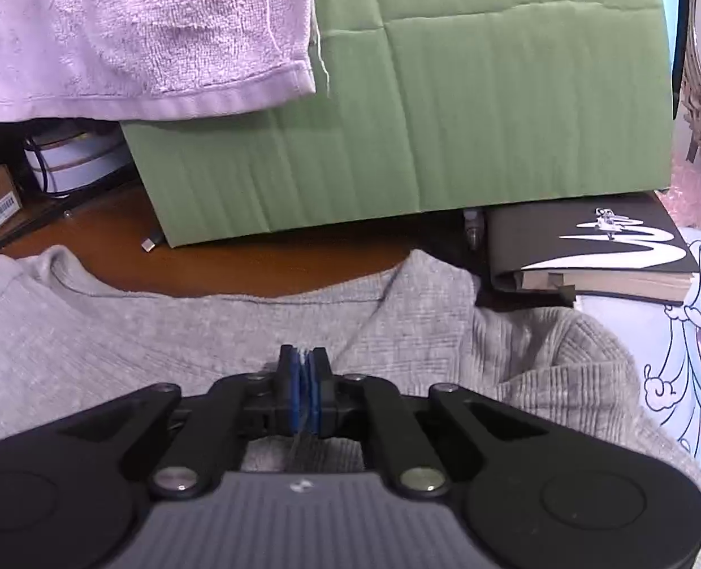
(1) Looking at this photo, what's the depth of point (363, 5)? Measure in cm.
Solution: 14.3 cm
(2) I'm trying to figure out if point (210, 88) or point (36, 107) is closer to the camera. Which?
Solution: Point (210, 88)
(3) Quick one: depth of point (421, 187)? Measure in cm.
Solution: 19.2 cm
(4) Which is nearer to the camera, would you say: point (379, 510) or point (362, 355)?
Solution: Point (379, 510)
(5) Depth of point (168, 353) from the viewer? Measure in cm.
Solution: 16.3 cm
